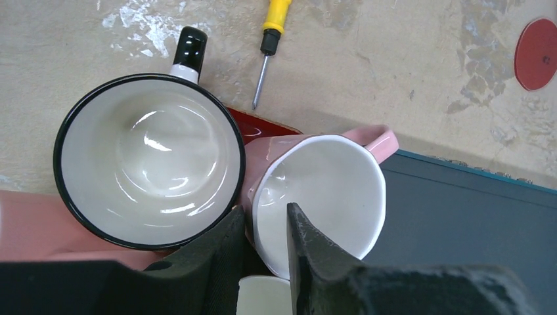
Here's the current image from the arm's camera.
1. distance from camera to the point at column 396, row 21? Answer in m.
It's 0.283m away.
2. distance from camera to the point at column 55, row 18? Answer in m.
It's 0.200m away.
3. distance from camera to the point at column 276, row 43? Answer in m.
It's 0.236m away.
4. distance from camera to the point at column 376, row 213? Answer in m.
It's 0.167m away.
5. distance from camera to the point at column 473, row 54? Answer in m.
It's 0.318m away.
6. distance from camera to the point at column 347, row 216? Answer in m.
It's 0.183m away.
